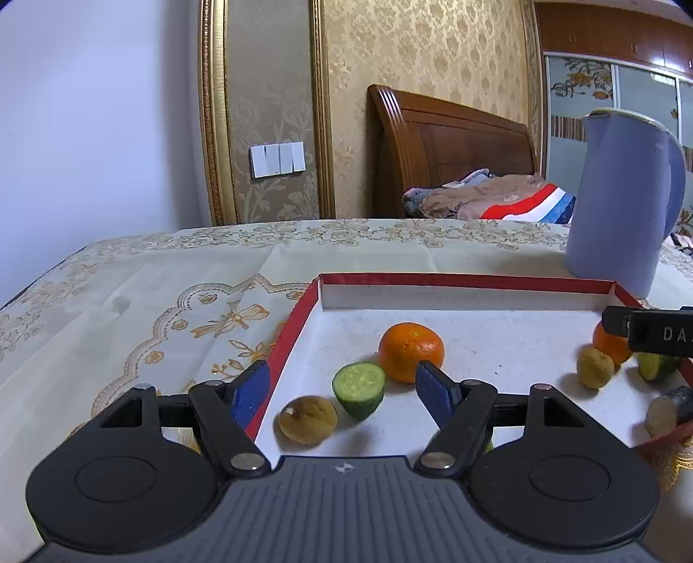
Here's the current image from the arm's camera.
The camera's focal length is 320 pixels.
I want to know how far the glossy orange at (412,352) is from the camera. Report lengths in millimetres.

Roughly 198 mm from the viewpoint.

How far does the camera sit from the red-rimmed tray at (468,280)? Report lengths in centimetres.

It's roughly 27.8 cm from the lens.

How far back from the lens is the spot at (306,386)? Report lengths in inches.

Estimated at 8.3 in.

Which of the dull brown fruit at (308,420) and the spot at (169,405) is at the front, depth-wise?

Should be the spot at (169,405).

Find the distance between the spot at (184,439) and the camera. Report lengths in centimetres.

Around 15.4 cm.

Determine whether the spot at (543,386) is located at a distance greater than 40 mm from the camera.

Yes.

